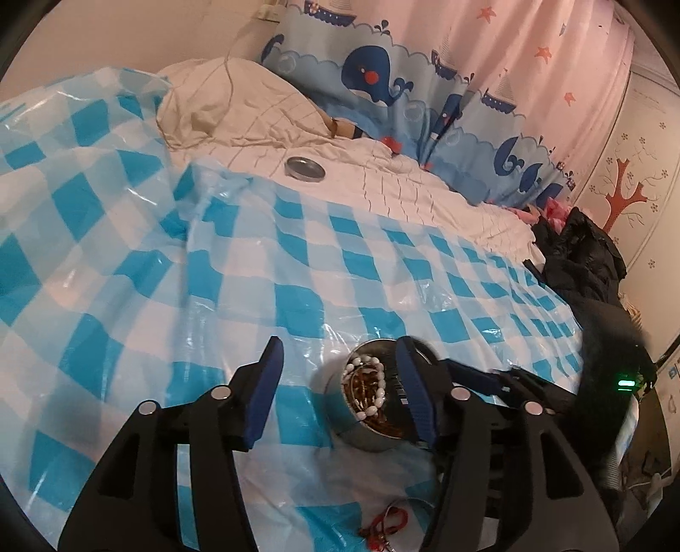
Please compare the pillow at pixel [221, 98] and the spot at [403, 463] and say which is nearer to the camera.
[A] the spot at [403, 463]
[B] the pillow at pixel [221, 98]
[A] the spot at [403, 463]
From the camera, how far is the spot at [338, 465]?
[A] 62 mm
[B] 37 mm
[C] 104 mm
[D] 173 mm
[D] 173 mm
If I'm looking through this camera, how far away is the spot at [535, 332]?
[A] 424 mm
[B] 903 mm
[A] 424 mm
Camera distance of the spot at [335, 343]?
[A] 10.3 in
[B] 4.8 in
[A] 10.3 in
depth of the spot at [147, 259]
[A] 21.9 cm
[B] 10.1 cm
[A] 21.9 cm
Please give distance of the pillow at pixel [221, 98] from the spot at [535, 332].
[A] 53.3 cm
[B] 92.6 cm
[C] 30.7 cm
[B] 92.6 cm
